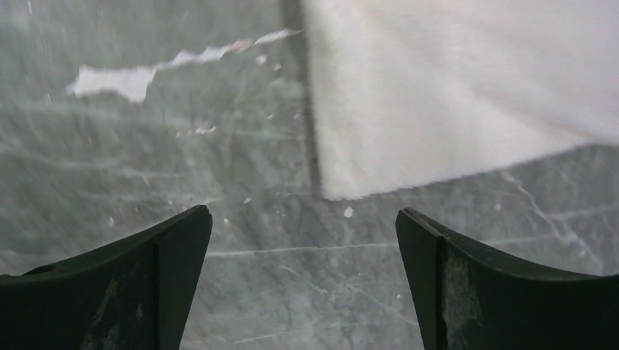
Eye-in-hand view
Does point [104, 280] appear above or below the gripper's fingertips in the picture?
below
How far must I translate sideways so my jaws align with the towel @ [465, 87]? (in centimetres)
right: 9.8 centimetres
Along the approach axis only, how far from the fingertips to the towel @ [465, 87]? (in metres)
0.084 metres
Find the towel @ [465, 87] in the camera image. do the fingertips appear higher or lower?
lower
